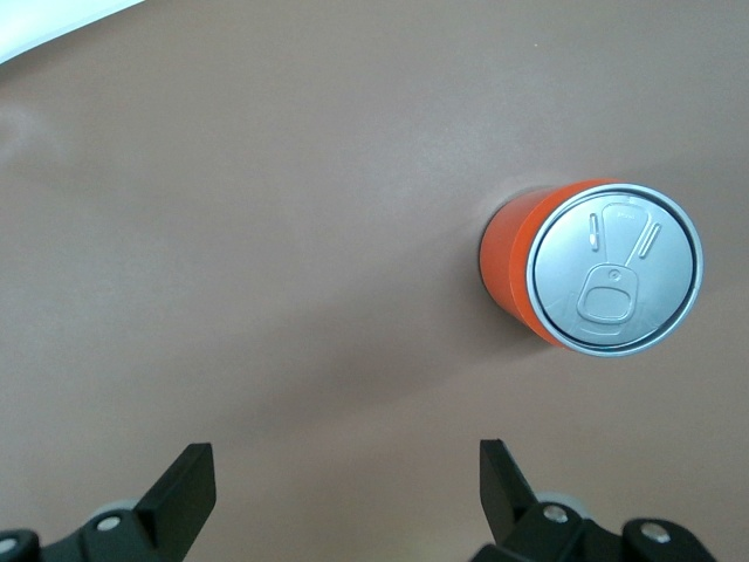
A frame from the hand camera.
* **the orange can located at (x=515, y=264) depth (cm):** 45.6
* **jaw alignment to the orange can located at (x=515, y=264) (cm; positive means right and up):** [15.3, 4.4]
